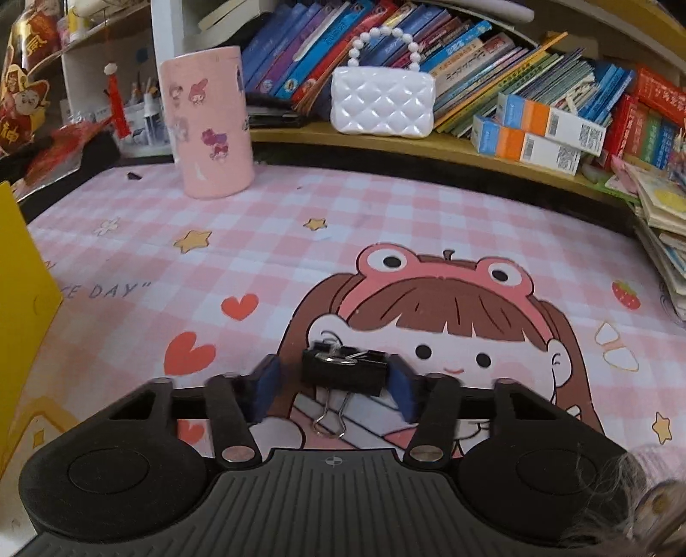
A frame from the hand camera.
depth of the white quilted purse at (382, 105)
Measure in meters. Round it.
0.32 meters
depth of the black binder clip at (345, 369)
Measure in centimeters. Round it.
14 centimeters
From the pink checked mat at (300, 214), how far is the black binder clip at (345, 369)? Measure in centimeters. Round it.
18 centimeters
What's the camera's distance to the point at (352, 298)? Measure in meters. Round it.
0.21 meters
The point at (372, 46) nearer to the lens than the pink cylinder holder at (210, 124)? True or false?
false
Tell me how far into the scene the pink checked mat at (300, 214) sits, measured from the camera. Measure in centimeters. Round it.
29 centimeters
